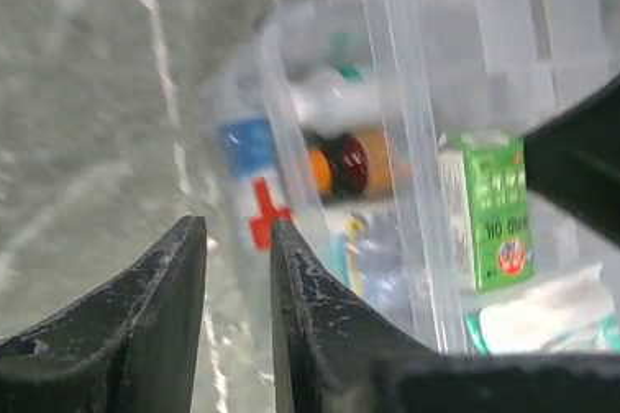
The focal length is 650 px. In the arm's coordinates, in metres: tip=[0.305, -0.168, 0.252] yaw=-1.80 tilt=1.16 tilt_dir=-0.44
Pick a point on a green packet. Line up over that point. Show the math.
Green packet: at (481, 163)
Spot straight below the gripper: (83, 278)
Offset right in the image ≈ 0.119 m
Offset up in the image ≈ 0.041 m
Image right, in the arm's axes = (cos(yaw), sin(yaw)) = (cos(-1.80), sin(-1.80)) = (-0.227, -0.974)
Image up, in the arm's axes = (-sin(yaw), cos(yaw)) = (0.974, -0.227)
Move = offset right · image right + offset up · image up = 0.119 · (-0.227, -0.974) + 0.041 · (0.974, -0.227) = (0.013, -0.125) m
Target = tip + move = (0.305, -0.168) + (0.013, -0.125) = (0.318, -0.293) m
Distance to move = √(0.013² + (-0.125)²) = 0.126 m
Lined up before moving (within 0.02 m)? 0.126 ≥ 0.02, so no
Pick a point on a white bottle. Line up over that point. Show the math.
White bottle: at (335, 102)
Spot straight below the gripper: (83, 278)
Offset right in the image ≈ 0.140 m
Offset up in the image ≈ 0.112 m
Image right, in the arm's axes = (cos(yaw), sin(yaw)) = (cos(-1.80), sin(-1.80)) = (-0.227, -0.974)
Image up, in the arm's axes = (-sin(yaw), cos(yaw)) = (0.974, -0.227)
Move = offset right · image right + offset up · image up = 0.140 · (-0.227, -0.974) + 0.112 · (0.974, -0.227) = (0.077, -0.162) m
Target = tip + move = (0.305, -0.168) + (0.077, -0.162) = (0.382, -0.330) m
Distance to move = √(0.077² + (-0.162)²) = 0.179 m
Lined up before moving (within 0.02 m)? 0.179 ≥ 0.02, so no
